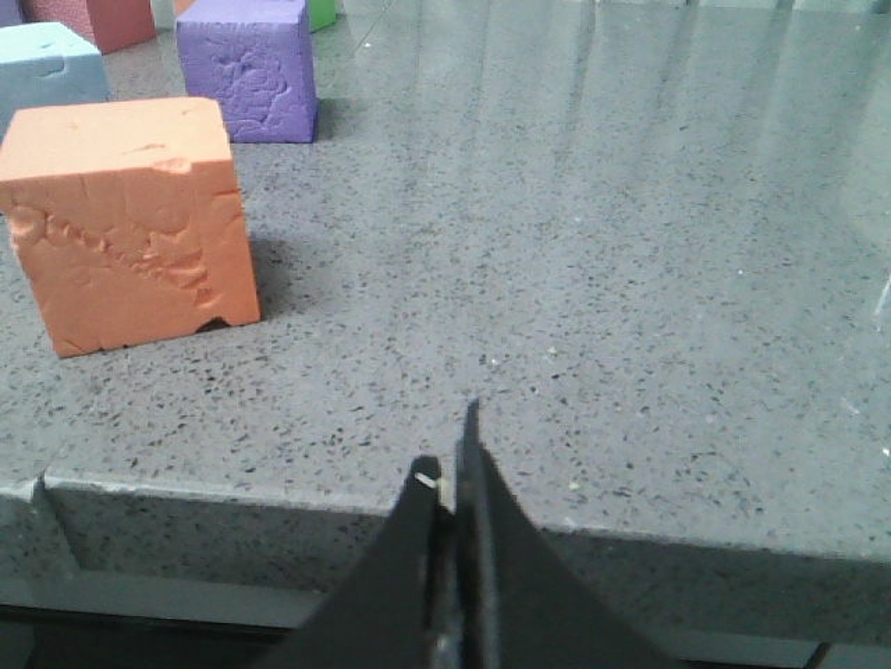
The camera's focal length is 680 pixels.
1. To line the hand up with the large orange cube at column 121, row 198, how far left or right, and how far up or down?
left by 0.09 metres and up by 0.03 metres
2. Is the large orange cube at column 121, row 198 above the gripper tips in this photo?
yes
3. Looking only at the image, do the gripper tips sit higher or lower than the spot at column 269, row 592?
higher
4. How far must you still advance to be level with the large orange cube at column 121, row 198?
0.10 metres
